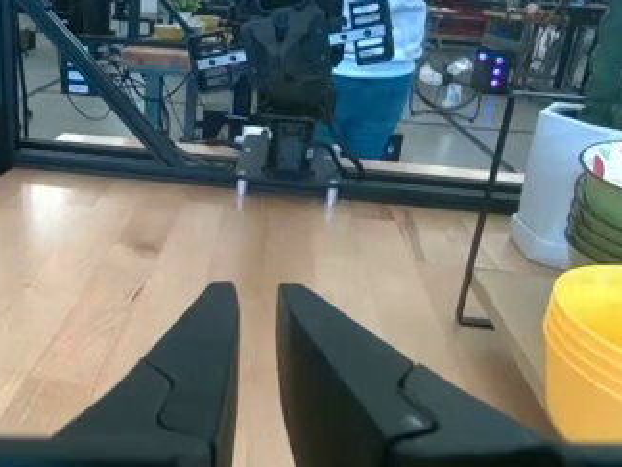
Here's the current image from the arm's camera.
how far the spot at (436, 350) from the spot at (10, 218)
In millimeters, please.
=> 415 mm
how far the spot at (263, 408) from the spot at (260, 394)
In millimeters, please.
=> 12 mm
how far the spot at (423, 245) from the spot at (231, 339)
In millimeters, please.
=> 563 mm
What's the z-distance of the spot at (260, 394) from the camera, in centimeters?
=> 37 cm
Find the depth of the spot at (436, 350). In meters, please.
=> 0.45 m
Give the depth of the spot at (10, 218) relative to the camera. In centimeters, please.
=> 58 cm
